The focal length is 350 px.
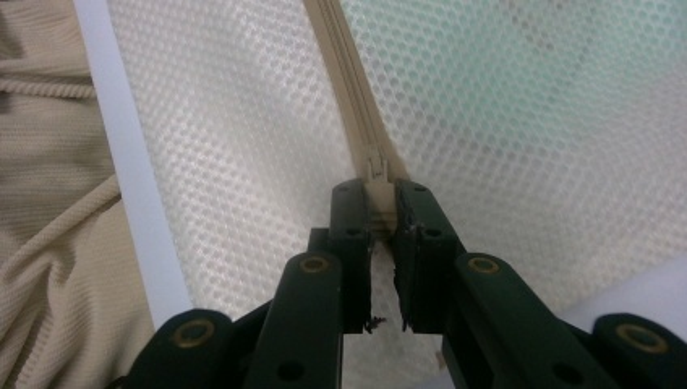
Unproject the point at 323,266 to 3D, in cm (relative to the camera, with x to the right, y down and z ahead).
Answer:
(-0.4, 1.5, 7.1)

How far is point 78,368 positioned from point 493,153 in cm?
24.0

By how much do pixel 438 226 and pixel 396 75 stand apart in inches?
3.17

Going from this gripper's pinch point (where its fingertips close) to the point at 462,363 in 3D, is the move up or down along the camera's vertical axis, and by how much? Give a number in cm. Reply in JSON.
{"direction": "down", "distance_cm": 2.6}

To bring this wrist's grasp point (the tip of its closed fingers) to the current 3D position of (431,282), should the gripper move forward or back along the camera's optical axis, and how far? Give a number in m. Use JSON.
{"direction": "back", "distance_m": 0.037}

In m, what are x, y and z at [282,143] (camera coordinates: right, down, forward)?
(-0.023, -0.020, 0.136)

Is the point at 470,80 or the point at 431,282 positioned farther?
the point at 470,80

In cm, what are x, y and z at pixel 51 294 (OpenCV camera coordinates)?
(-16.5, 5.7, 19.8)

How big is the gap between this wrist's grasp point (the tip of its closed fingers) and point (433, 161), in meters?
0.038

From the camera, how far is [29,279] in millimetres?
192

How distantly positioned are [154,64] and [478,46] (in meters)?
0.132

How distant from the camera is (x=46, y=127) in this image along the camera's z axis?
0.686ft

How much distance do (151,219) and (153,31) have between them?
0.079 metres

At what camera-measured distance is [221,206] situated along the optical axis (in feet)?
0.436

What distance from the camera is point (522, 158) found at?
133 mm

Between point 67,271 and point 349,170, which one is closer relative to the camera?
point 349,170

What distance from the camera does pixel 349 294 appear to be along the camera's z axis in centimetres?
7.7

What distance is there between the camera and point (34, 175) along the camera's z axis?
0.683 feet

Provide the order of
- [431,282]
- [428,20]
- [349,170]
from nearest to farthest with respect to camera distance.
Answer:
[431,282] → [349,170] → [428,20]

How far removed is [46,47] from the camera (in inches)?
8.60

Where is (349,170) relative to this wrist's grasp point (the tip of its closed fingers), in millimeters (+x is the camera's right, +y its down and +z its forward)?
(-7, -14, 7)

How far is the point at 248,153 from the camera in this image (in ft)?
0.448

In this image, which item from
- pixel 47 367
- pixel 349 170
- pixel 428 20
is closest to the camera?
pixel 349 170

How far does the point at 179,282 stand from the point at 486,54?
149 mm

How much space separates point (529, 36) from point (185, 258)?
159 millimetres

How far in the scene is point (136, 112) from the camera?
0.144 m

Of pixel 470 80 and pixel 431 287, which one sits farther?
pixel 470 80
